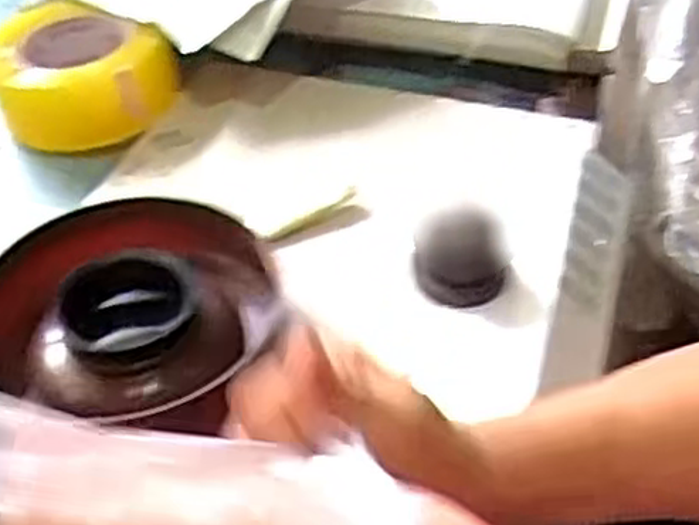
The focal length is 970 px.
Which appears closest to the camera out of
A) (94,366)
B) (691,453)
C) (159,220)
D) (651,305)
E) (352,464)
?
(352,464)

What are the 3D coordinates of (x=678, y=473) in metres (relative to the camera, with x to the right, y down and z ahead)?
(0.132, 0.085, 0.378)

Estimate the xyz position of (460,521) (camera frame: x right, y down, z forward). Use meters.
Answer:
(0.031, 0.072, 0.267)

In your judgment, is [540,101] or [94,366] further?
[540,101]

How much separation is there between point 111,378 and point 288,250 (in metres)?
0.137

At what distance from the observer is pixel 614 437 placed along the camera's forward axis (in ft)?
1.225

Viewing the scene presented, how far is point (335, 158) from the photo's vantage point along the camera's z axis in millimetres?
679

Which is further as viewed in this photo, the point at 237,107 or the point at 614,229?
the point at 237,107

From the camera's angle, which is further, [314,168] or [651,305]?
[651,305]

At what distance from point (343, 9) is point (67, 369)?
1.120 ft

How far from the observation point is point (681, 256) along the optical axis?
2.092 ft

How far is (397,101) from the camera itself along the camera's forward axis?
68.0 centimetres

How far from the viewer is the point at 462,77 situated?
0.708 meters

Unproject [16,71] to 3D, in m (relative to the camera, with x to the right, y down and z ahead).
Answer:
(-0.213, -0.123, 0.642)

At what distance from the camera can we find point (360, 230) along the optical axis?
0.600 metres

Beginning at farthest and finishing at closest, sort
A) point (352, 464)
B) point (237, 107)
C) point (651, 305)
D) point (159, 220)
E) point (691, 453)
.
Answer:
point (651, 305) → point (237, 107) → point (159, 220) → point (691, 453) → point (352, 464)

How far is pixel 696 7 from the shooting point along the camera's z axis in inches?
25.87

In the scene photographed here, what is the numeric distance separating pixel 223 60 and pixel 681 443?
42.3cm

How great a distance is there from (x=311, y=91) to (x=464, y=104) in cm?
10.9

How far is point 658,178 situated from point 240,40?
11.79 inches

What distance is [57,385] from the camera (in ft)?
1.636

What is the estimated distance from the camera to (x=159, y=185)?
0.657 meters

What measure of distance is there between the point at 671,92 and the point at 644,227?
96mm
